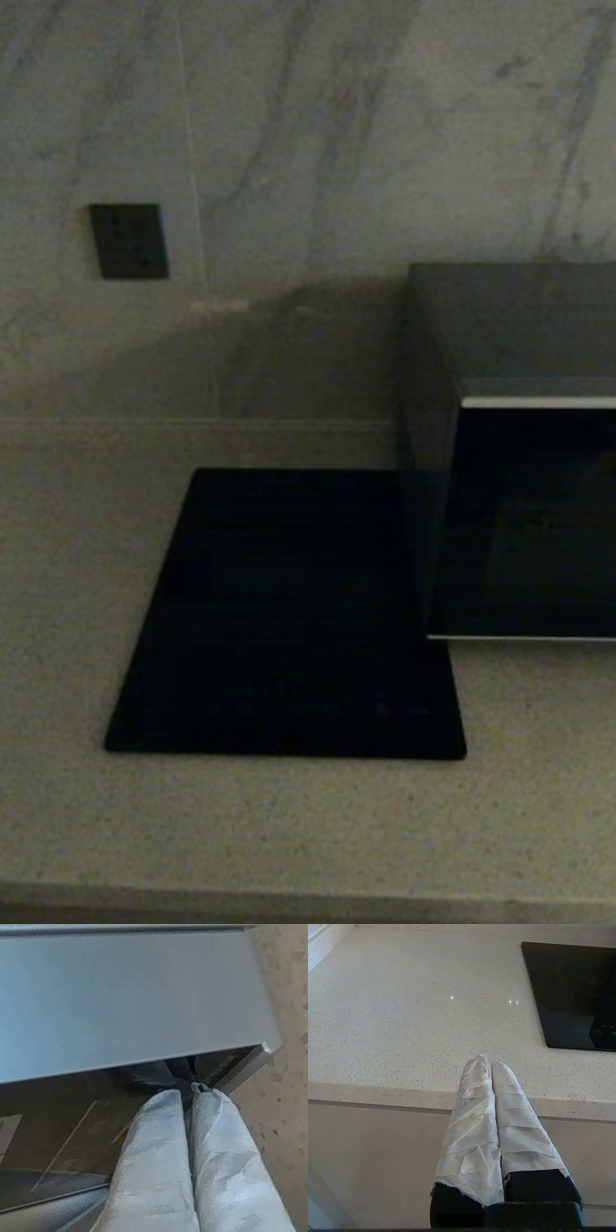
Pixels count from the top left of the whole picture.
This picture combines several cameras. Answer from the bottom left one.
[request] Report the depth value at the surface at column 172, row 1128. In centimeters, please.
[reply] 10.8 centimeters from the camera.
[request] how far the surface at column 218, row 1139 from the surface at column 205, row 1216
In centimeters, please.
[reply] Approximately 1.9 centimeters.
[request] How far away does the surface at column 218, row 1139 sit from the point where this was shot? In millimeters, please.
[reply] 105 millimeters from the camera.
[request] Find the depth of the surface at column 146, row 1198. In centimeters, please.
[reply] The camera is 9.1 centimeters from the surface at column 146, row 1198.
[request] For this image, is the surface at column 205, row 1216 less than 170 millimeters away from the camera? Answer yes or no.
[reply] Yes.
